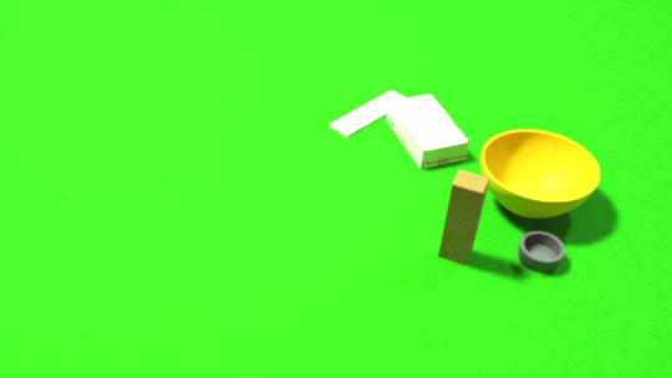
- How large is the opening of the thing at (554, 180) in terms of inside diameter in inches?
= 4.4
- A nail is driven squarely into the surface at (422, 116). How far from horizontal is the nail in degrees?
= 90
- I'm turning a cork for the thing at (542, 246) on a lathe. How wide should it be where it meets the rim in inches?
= 1.3
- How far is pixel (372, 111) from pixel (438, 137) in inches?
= 4.3
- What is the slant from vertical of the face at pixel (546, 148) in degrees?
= 22
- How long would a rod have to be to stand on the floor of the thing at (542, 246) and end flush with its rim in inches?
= 0.5
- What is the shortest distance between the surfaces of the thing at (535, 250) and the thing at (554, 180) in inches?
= 0.7
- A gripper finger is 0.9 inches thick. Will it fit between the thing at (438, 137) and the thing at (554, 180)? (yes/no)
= yes
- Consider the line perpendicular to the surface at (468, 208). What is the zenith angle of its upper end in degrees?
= 90
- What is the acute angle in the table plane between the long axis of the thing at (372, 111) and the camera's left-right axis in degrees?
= 45
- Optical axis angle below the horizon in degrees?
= 41
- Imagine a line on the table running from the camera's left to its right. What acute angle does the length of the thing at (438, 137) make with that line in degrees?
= 71
